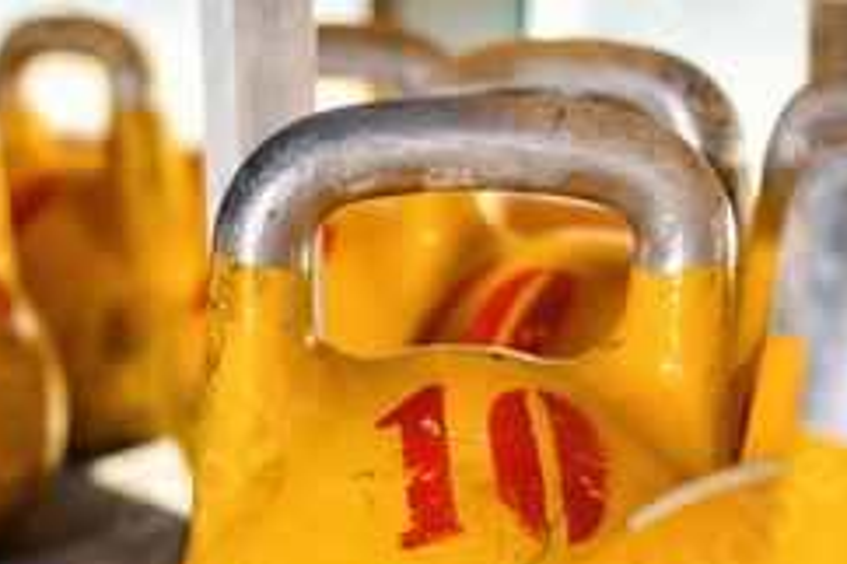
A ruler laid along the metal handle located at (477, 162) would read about 0.167 m.
